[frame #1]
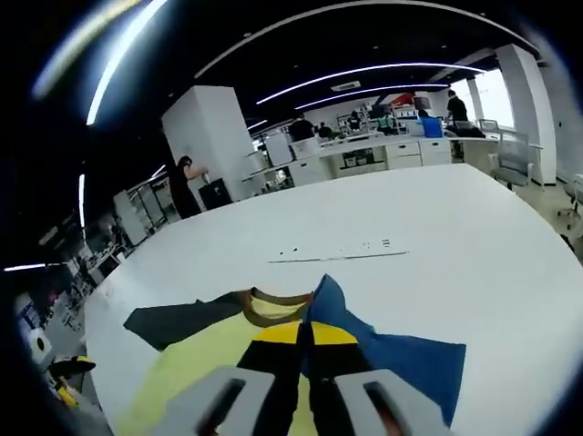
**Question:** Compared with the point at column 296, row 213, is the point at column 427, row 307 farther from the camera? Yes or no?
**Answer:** No.

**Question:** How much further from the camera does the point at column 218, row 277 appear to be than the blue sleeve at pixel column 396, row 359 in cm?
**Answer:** 28.2cm behind.

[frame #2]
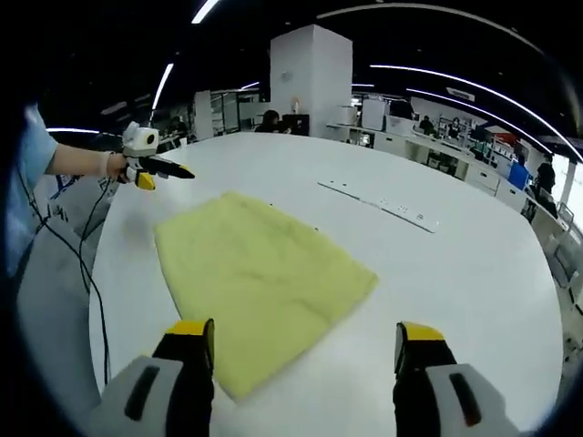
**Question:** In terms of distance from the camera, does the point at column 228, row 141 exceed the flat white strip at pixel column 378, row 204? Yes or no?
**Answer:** Yes.

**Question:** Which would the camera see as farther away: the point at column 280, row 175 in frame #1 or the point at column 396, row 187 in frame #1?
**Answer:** The point at column 280, row 175 in frame #1, I'd say.

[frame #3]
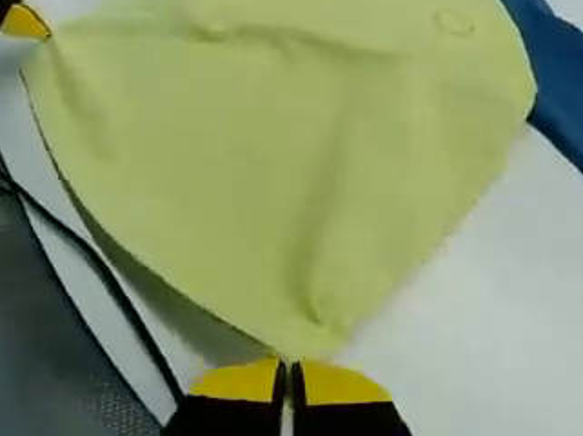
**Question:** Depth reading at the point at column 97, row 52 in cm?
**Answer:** The depth is 26.2cm.

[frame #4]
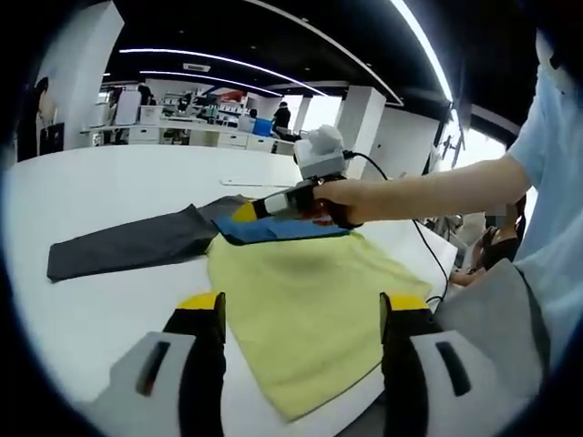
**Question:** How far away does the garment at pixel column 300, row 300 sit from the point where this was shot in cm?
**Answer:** 22.9cm.

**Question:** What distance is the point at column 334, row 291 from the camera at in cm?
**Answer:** Depth: 26.0cm.

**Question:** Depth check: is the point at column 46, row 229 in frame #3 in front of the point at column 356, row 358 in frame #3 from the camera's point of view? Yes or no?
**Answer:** No.

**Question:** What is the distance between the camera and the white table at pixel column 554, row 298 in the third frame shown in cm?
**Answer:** Around 15.5cm.

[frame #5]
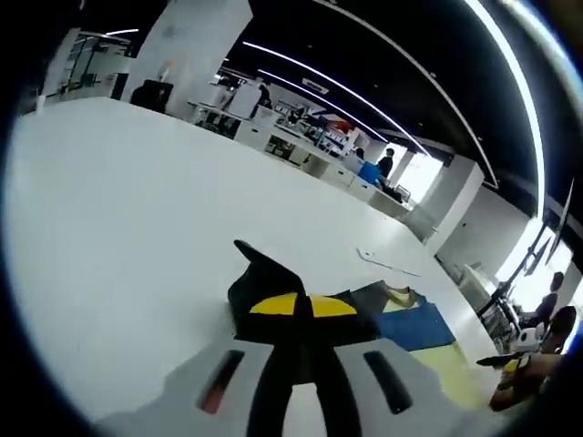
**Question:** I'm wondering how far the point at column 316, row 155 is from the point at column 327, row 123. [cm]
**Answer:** Roughly 370.0cm in a straight line.

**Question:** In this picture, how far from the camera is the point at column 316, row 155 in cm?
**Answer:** Roughly 229.3cm.

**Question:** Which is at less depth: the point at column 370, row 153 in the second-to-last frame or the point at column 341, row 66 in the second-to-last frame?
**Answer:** The point at column 341, row 66 in the second-to-last frame is in front.

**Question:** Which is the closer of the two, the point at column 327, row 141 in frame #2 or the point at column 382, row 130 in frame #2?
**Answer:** I'd say the point at column 327, row 141 in frame #2.

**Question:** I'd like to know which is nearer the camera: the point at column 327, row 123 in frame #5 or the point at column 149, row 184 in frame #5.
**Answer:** The point at column 149, row 184 in frame #5 is closest.

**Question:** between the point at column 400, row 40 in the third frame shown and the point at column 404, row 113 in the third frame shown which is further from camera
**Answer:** The point at column 400, row 40 in the third frame shown is more distant.

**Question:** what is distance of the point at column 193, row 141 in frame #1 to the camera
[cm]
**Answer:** I'd say 224.8cm.

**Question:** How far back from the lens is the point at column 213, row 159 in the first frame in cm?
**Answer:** Maybe 232.2cm.

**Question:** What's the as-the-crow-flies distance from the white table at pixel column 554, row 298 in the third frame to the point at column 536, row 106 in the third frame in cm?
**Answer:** I get 12.7cm.

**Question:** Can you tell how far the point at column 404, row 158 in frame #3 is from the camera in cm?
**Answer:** 19.0cm or so.

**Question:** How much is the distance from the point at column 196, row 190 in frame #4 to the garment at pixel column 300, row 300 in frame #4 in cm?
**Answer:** 37.3cm or so.

